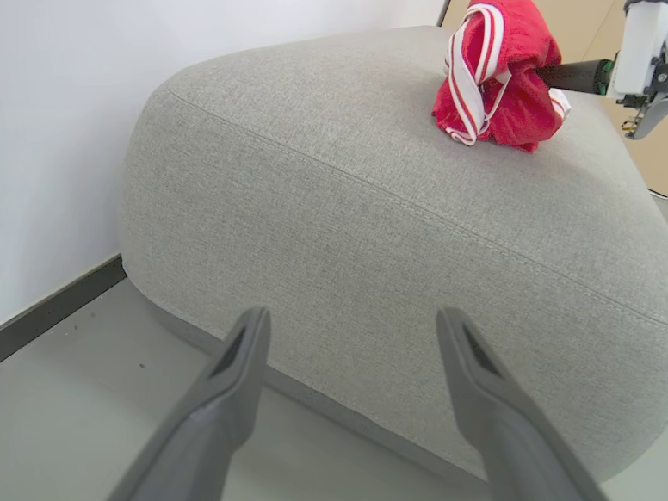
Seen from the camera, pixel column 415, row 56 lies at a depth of 55cm.
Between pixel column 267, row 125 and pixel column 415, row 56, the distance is 30cm.
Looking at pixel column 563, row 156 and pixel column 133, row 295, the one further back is pixel column 133, row 295.
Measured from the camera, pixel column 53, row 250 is 48cm away.
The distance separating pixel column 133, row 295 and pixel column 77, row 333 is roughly 8cm.
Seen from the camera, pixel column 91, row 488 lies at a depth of 39cm.
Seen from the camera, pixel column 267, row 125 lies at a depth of 34cm.
